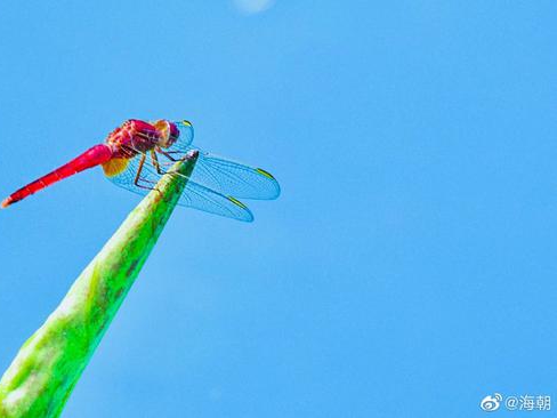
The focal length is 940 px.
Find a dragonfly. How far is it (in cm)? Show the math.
Pixel: (151, 162)
Endpoints: (5, 199), (279, 185)
Size in pixels = sqrt((279 - 5)^2 + (199 - 185)^2) = 274 px
Real size: about 5.7 cm
Depth = focal length * real size / size in pixels = 940 * 5.7 / 274 = 19.6 cm
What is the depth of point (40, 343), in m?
0.11
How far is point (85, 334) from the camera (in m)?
0.11
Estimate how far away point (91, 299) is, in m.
0.11
